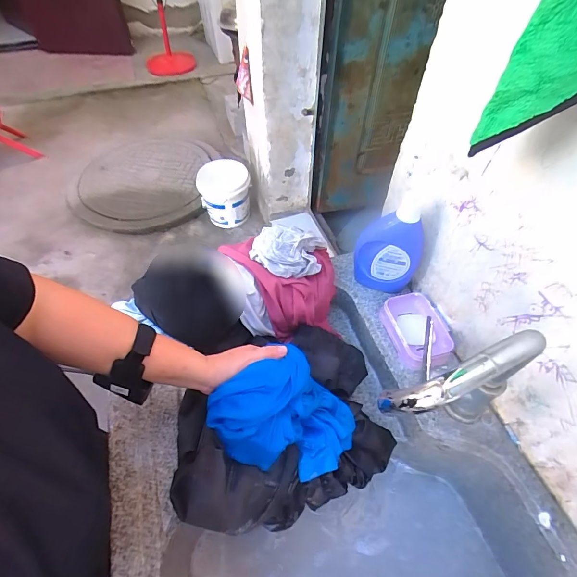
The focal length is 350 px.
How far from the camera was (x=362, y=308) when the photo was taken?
637 mm

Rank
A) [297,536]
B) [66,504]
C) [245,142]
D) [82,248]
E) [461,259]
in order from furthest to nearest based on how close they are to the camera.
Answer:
[245,142]
[82,248]
[297,536]
[461,259]
[66,504]

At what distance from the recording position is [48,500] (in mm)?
230

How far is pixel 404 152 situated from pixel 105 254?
1.75 metres

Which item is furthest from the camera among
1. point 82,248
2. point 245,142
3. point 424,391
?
point 245,142

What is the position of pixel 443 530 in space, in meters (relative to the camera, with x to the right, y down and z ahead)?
(0.254, 0.397, 0.567)

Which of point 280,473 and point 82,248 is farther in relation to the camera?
point 82,248

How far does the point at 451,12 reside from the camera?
0.44 meters

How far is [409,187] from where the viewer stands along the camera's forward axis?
60.6 cm

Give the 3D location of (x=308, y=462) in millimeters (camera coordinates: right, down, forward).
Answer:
(26, 220, 437)

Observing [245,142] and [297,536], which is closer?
[297,536]

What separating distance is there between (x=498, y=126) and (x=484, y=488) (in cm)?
50.0

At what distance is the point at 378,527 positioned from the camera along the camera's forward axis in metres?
0.57

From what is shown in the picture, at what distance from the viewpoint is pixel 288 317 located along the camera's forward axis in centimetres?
60.8

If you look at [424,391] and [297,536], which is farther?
[297,536]

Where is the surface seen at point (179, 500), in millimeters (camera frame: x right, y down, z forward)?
(-127, 248, 404)

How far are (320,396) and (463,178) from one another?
1.176 ft

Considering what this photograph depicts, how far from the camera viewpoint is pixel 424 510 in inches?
22.95

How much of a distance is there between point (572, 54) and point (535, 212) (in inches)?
6.69

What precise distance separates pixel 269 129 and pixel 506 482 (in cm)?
155.7

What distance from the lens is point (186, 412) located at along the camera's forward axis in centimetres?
50.1

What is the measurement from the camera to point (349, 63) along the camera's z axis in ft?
4.34

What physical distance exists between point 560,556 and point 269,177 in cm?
160.6
